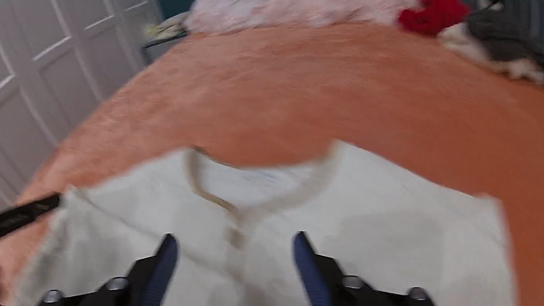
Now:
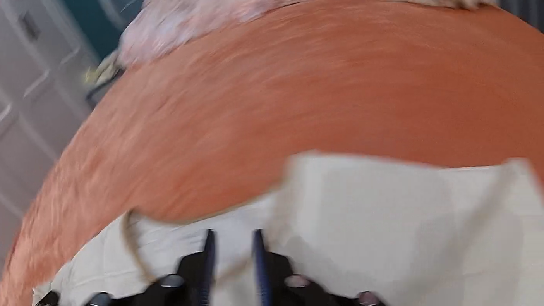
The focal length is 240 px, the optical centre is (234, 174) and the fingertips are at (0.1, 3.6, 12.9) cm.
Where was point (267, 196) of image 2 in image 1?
[311, 166]
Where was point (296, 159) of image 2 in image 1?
[338, 142]
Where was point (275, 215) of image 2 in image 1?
[316, 181]
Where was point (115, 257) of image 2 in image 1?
[173, 181]
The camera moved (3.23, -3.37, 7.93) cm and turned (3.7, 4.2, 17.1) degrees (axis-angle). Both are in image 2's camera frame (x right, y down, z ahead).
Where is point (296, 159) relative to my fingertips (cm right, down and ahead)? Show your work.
In image 1: (338, 142)
Lens distortion: too large to triangulate
Estimated depth ≈ 16.9 cm
Right of the camera = (x − centre x) × depth / focal length = (296 − 234) × 16.9 / 240 = 4.4 cm
Down from the camera = (y − centre y) × depth / focal length = (159 − 174) × 16.9 / 240 = -1.1 cm
From the fingertips = (right, down, depth) − fingertips = (4.4, -1.1, 16.9) − (0.1, 3.6, 12.9) = (4.3, -4.7, 4.0) cm
Is that point where the fingertips would close? no
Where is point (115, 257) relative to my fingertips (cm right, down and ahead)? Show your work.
In image 1: (173, 181)
Lens distortion: too large to triangulate
Estimated depth ≈ 19.3 cm
Right of the camera ≈ -11.1 cm
Down from the camera ≈ 7.6 cm
From the fingertips = (right, down, depth) − fingertips = (-11.1, 7.6, 19.3) − (0.1, 3.6, 12.9) = (-11.2, 4.0, 6.4) cm
Is that point where the fingertips would close? no
